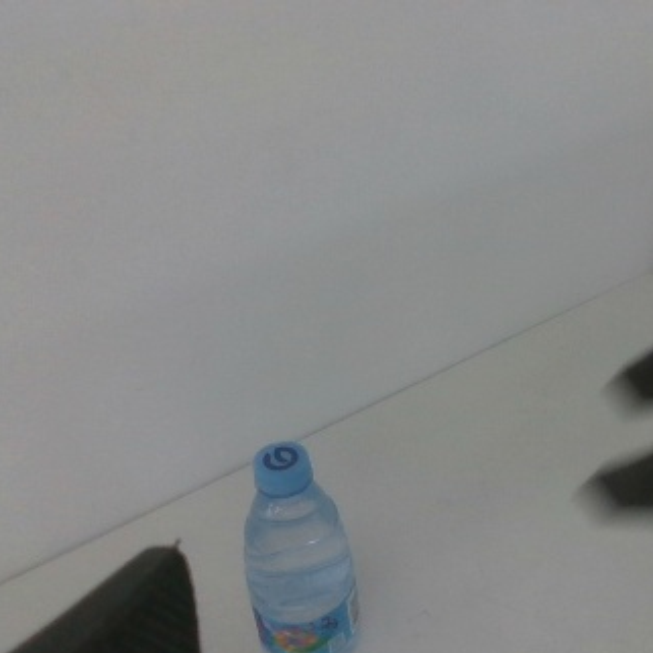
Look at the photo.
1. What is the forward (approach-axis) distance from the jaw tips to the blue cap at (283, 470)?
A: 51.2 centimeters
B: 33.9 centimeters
B
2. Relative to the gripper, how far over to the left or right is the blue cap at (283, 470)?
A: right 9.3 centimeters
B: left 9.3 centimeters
B
